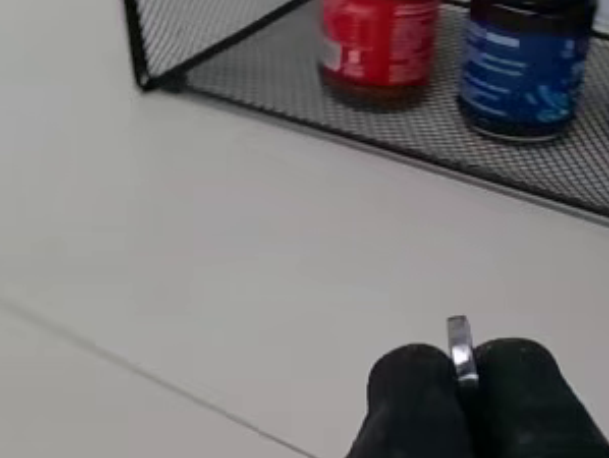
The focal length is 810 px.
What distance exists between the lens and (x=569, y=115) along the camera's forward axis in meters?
0.361

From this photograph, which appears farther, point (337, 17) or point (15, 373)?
point (337, 17)

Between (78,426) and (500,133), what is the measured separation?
0.737 feet

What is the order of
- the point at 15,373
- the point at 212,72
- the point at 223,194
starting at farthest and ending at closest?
the point at 212,72 → the point at 223,194 → the point at 15,373

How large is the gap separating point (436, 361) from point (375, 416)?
1.2 centimetres

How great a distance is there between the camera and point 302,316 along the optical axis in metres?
0.275

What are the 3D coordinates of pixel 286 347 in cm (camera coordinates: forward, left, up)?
(26.2, 0.5, -3.9)

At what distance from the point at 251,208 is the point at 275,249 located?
0.029 m

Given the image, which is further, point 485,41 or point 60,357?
point 485,41

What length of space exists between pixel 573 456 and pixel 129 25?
0.354m

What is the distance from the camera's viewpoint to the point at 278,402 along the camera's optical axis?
0.796 ft

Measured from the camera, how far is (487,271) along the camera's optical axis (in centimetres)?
29.4

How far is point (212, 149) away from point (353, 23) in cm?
8.4

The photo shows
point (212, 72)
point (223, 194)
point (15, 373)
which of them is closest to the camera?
point (15, 373)

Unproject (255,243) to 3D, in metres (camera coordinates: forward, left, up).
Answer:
(0.309, 0.017, -0.006)

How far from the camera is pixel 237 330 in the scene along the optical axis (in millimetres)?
269

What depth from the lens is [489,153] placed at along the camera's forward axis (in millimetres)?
359

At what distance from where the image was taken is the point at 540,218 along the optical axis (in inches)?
12.62

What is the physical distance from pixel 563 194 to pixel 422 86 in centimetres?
9.2

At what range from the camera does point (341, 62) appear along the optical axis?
0.380 m

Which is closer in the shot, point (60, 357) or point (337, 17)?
point (60, 357)

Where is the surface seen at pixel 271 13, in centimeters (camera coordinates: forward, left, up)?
(47.2, 1.7, 12.1)

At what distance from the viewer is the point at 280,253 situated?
0.304 meters
